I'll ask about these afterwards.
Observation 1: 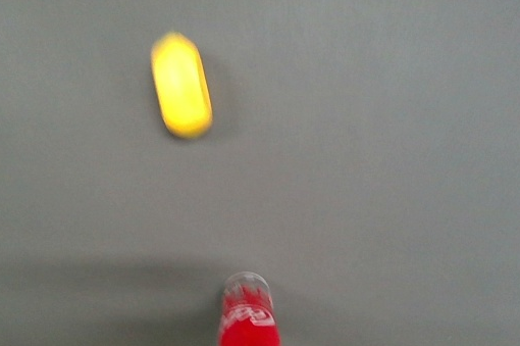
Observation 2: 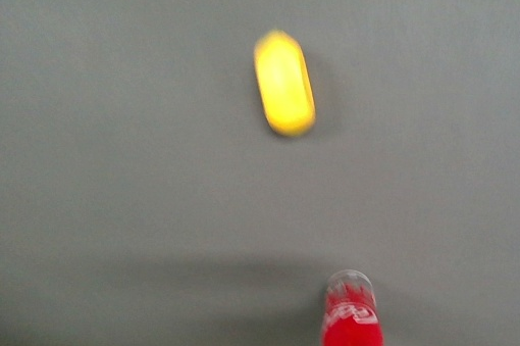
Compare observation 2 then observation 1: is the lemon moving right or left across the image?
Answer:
left
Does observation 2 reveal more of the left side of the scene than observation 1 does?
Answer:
yes
